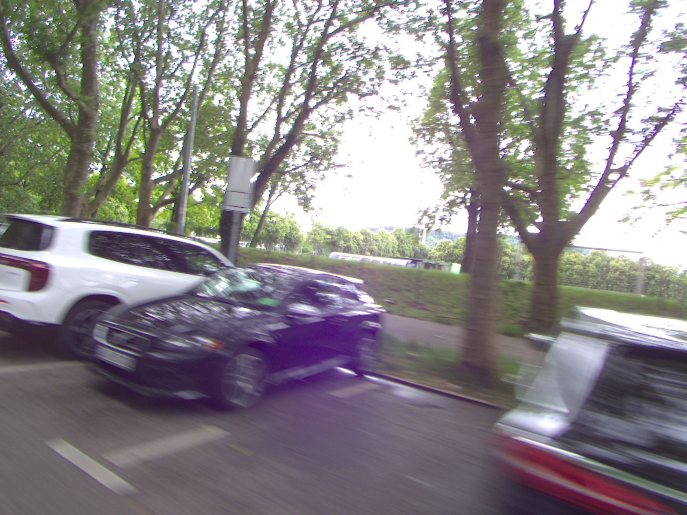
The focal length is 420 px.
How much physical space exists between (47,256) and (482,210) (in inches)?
227

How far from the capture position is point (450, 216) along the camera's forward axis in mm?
33311

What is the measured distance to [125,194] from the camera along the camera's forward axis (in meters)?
42.4

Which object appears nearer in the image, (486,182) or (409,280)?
(486,182)

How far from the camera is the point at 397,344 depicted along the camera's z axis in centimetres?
826

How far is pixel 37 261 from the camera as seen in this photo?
4.86 metres

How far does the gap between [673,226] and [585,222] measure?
18.4 m

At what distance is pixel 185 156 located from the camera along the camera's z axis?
2604 cm

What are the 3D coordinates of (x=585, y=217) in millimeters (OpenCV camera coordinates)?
(6781, -1072, 11664)

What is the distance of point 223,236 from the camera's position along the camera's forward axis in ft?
65.1

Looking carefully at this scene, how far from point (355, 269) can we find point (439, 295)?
539cm

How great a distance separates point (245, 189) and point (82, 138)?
7.57 meters

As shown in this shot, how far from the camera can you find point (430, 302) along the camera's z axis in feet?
54.6

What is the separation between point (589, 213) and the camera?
11626mm

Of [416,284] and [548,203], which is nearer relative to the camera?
[548,203]

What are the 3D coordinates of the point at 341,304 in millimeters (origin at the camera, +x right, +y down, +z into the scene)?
(-26, 635, 5942)

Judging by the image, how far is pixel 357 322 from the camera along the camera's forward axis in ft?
19.8

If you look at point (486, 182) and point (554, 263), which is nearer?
point (486, 182)

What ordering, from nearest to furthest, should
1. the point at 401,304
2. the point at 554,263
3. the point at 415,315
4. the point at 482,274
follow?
the point at 482,274 < the point at 554,263 < the point at 415,315 < the point at 401,304

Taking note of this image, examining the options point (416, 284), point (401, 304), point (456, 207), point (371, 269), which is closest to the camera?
point (401, 304)

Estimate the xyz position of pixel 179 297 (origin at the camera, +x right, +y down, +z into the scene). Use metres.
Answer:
(-1.94, 0.46, 5.08)

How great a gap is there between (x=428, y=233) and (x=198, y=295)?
31789 mm

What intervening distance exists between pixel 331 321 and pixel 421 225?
95.2 ft
